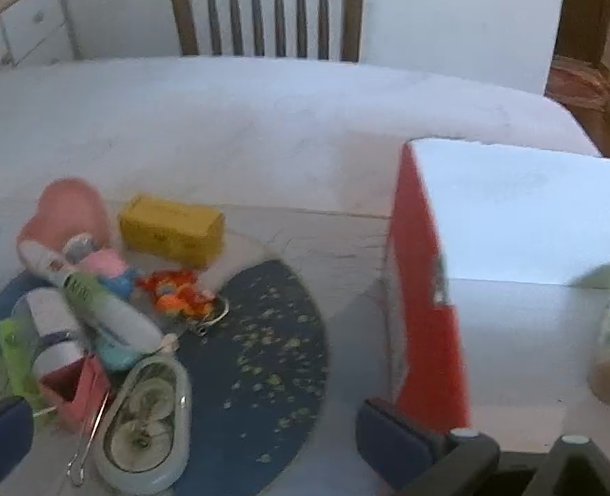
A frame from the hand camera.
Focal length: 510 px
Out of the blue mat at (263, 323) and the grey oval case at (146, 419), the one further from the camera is the blue mat.
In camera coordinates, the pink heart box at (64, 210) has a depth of 34.0 cm.
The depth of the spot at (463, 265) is 35.3 cm.
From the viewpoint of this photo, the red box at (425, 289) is 23.7 cm away.
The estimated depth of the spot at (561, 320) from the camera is 33.9 cm.
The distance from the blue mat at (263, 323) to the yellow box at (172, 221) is 9.7 cm.
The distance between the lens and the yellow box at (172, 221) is 35.1 cm.
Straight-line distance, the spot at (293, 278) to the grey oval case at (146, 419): 14.7 cm.
